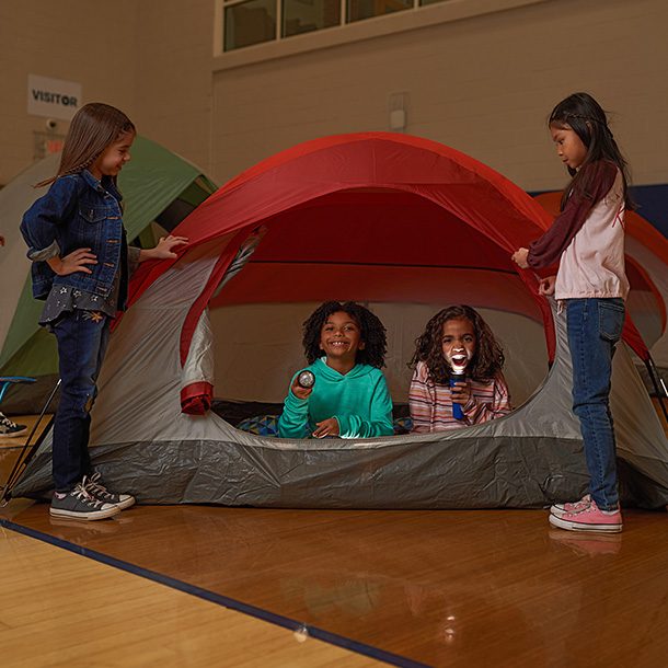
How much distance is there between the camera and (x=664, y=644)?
1401 mm

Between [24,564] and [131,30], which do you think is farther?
[131,30]

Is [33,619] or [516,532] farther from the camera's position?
[516,532]

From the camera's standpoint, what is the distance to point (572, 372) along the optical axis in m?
2.32

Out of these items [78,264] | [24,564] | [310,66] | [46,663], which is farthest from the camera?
[310,66]

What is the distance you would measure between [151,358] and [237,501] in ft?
1.48

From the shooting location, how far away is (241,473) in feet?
7.53

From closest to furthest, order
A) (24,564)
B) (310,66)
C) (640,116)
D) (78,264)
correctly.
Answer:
1. (24,564)
2. (78,264)
3. (640,116)
4. (310,66)

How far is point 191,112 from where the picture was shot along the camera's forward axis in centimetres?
709

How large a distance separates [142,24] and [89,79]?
767 millimetres

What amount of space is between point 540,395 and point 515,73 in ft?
11.6

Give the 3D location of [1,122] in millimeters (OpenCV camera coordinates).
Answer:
(-2361, -1505, 6352)

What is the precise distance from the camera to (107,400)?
2383mm

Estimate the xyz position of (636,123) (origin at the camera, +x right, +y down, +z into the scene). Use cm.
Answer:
(167, -116, 493)

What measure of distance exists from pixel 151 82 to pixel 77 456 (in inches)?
224

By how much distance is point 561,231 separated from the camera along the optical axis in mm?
2078

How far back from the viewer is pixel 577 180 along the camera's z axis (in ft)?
6.78

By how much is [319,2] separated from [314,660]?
225 inches

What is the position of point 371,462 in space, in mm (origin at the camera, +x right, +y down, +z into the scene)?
(96, 327, 2271)

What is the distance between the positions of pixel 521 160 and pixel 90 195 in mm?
3710

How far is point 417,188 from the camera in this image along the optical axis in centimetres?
233

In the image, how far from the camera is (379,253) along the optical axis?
3.38 metres

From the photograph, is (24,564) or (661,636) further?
(24,564)
